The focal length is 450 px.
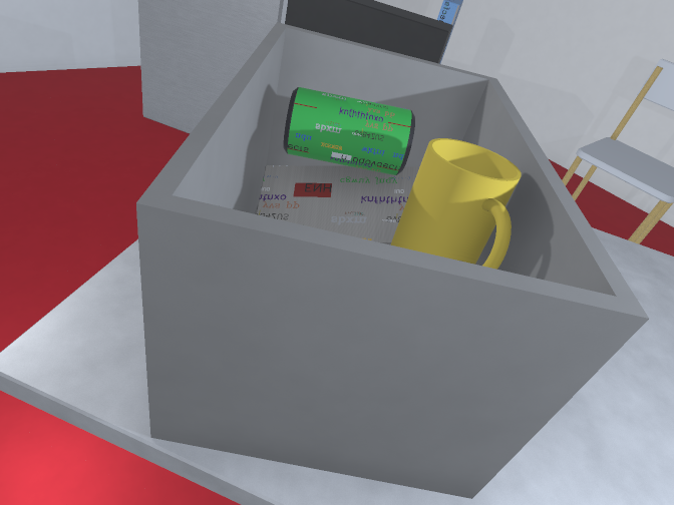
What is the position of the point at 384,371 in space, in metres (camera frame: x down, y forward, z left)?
(0.072, 0.276, -0.029)

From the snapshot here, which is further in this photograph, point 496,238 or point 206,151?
point 496,238

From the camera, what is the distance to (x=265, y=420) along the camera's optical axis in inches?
12.60

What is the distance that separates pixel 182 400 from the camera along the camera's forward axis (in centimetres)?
31.2

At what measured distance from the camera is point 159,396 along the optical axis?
311 millimetres

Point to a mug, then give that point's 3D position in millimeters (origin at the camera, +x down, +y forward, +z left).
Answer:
(458, 203), at (-36, 339, -91)

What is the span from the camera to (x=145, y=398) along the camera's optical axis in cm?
37.1

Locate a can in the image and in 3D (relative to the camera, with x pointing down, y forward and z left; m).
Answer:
[348,131], at (-0.114, 0.429, -0.011)

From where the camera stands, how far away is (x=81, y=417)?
0.355m

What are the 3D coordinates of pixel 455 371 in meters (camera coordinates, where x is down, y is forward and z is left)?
(0.071, 0.271, -0.071)

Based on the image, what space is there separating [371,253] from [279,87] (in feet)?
1.261

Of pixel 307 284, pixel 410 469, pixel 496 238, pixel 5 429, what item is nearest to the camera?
pixel 307 284

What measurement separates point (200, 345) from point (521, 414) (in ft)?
0.679

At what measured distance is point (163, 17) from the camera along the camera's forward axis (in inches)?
79.60

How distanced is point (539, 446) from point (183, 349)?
33.8 centimetres

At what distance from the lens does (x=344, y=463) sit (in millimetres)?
349

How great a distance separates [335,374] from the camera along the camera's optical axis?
28.1cm

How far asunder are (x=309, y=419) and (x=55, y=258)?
1500mm

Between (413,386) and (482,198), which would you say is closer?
(413,386)
